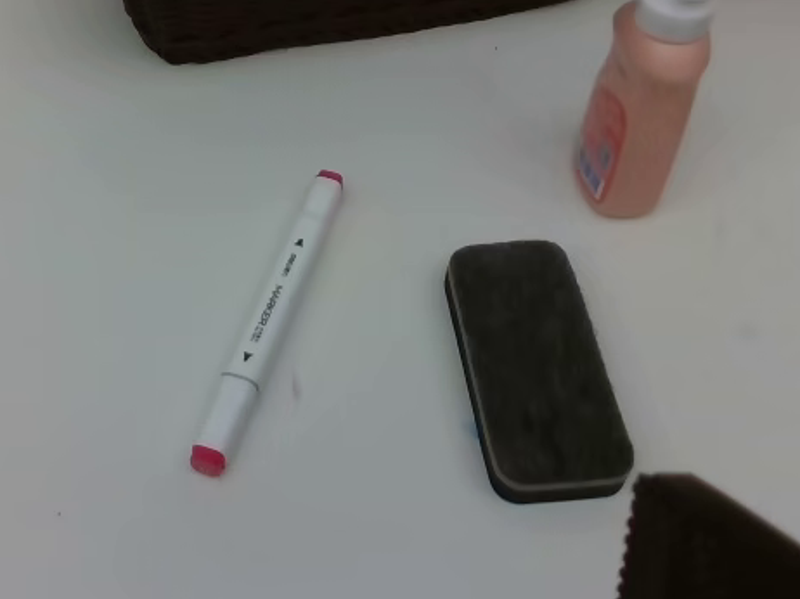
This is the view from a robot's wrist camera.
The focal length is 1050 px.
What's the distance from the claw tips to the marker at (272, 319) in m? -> That's about 0.326 metres.
